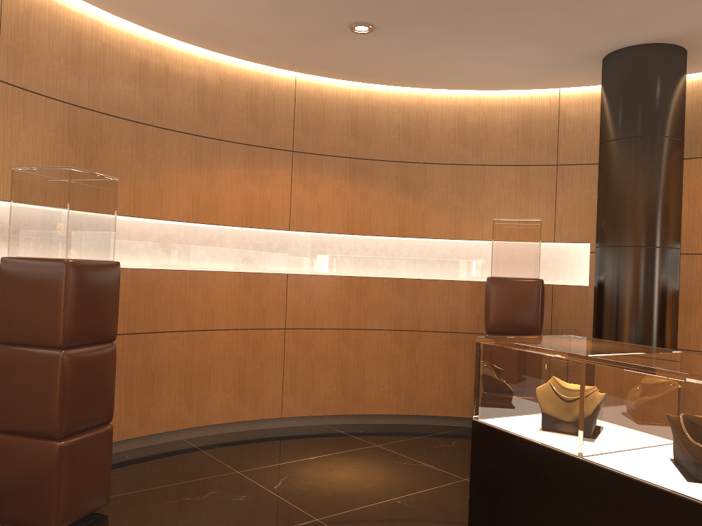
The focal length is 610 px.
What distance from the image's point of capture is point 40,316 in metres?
3.27

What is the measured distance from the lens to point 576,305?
18.8 ft

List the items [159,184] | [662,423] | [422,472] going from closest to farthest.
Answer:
[662,423]
[422,472]
[159,184]

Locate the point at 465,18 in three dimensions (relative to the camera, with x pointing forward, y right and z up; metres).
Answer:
(4.28, 0.81, 1.73)

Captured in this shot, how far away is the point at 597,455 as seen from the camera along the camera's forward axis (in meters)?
2.14

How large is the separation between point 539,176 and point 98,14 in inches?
160

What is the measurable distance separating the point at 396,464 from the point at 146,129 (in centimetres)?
330

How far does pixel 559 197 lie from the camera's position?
5822 millimetres

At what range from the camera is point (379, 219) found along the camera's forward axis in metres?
5.97

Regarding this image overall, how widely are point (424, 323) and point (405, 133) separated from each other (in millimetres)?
1887

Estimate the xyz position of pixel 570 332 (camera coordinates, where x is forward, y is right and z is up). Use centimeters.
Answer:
(575, 207, -66)

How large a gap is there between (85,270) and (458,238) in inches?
145

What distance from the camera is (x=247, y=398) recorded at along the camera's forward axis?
550cm

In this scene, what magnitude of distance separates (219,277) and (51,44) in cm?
219

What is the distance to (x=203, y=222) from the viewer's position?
5.23 meters

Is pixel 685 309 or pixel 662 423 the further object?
pixel 685 309

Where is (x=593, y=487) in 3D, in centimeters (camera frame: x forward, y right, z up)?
(214, 85, -79)

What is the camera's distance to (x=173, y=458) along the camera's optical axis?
4676 millimetres

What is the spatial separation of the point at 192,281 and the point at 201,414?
1.15 metres

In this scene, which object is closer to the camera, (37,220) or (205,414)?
(37,220)

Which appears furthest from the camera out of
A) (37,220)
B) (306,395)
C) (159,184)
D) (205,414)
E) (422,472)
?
(306,395)

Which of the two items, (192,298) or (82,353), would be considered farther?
(192,298)

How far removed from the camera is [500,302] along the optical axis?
514 cm
